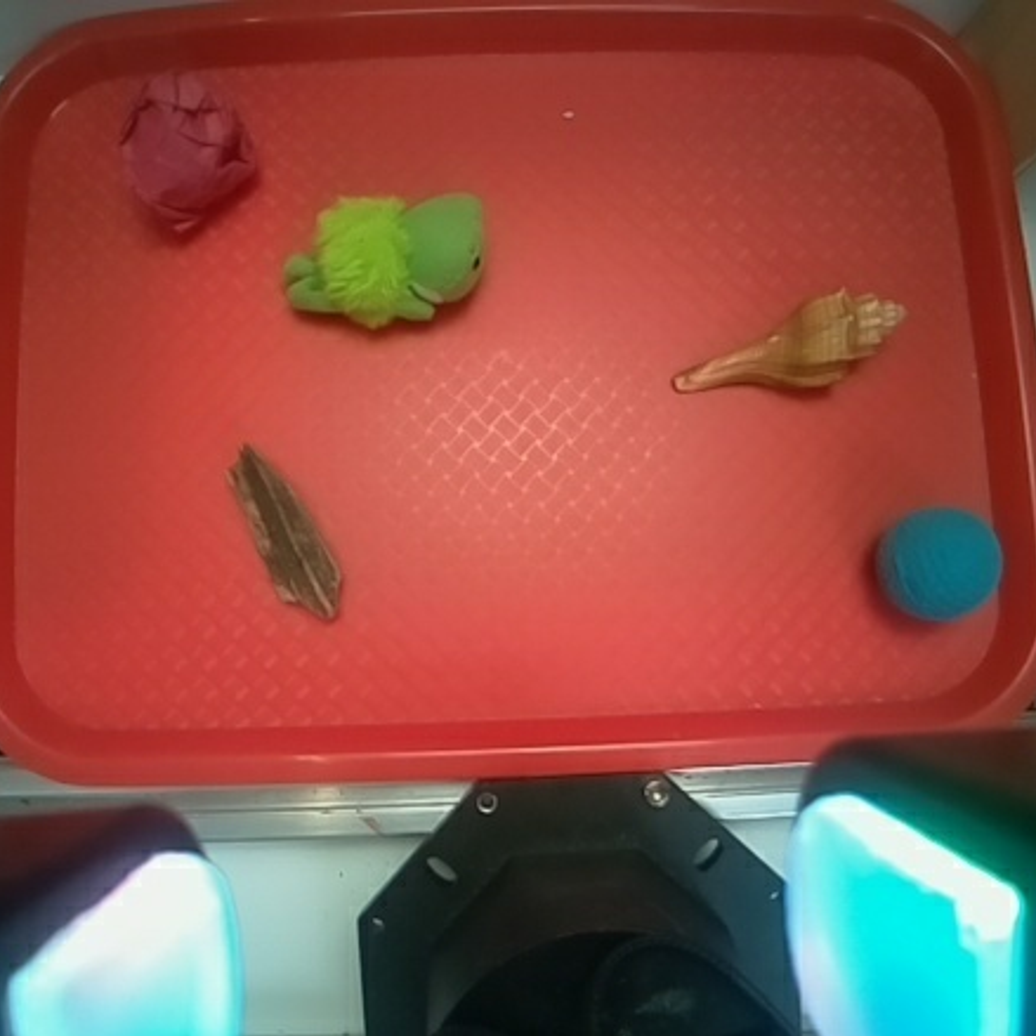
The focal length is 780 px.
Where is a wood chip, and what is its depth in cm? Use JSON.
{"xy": [286, 534], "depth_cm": 27.8}
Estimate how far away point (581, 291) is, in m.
0.291
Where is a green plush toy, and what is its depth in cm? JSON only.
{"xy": [388, 258], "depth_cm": 25.8}
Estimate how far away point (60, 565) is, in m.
0.283
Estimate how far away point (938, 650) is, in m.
0.285
